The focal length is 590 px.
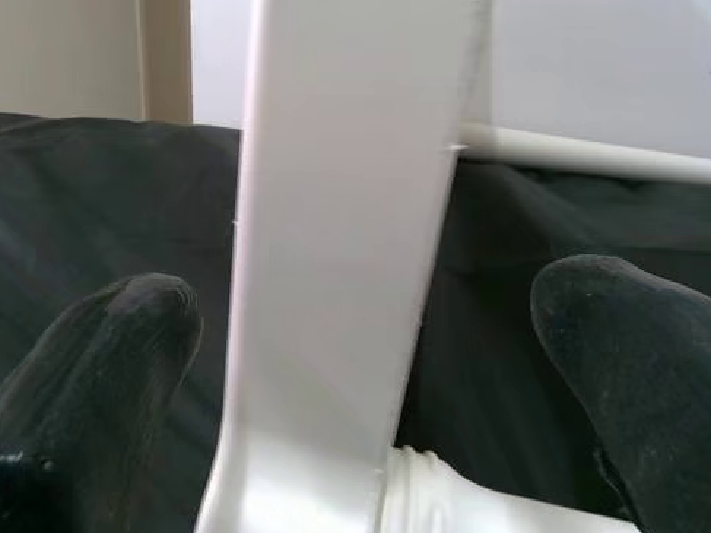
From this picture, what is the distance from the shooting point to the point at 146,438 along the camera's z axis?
3.13 inches

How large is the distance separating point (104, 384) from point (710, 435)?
0.07 meters

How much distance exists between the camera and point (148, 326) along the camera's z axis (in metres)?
0.08

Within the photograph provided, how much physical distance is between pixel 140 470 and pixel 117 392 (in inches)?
0.54

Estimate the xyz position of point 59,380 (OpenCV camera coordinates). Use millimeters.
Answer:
(-32, 12, 64)

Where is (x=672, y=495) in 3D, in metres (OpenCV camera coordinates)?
(0.036, 0.026, 0.073)

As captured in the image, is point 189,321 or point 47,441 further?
point 189,321

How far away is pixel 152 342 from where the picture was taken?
0.08m

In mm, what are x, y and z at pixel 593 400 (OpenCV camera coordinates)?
(34, 19, 88)

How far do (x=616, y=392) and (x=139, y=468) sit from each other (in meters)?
0.06

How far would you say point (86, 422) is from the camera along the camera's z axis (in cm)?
6.4

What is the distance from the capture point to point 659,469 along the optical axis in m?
0.07

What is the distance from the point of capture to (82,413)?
64mm

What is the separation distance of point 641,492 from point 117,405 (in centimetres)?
6.5

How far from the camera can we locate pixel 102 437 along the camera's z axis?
6.6 centimetres

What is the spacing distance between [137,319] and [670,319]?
68mm

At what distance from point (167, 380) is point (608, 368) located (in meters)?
0.06

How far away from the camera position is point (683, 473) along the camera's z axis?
72 millimetres

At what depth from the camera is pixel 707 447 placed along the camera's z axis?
0.07m
